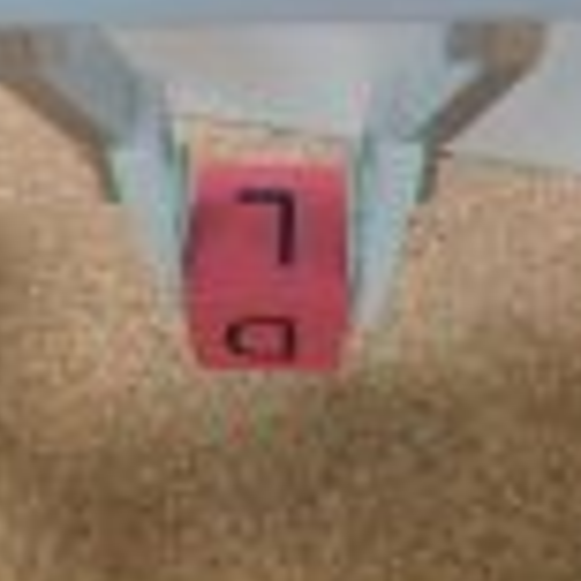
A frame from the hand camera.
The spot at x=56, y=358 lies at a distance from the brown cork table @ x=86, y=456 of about 0.04 meters.
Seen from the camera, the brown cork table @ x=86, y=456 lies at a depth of 0.24 meters.
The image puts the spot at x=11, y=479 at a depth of 0.24 meters.
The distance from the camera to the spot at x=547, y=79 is 0.28 meters.
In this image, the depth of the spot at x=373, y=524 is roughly 0.23 meters.
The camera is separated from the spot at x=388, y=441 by 0.24 meters.
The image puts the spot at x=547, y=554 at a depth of 0.22 meters.
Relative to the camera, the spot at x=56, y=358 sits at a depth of 0.26 meters.
